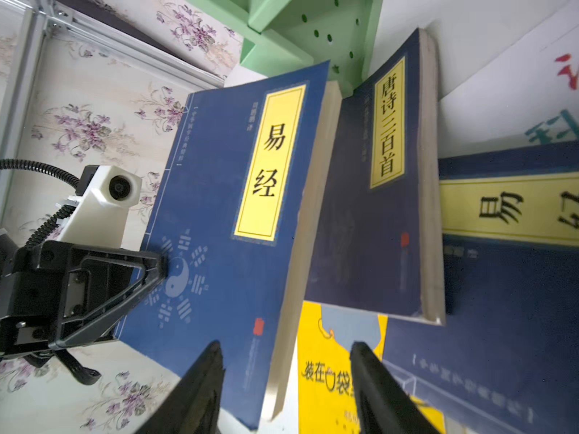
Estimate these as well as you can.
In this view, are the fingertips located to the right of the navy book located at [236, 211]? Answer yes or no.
yes

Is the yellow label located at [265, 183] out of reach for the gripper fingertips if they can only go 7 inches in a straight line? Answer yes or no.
no

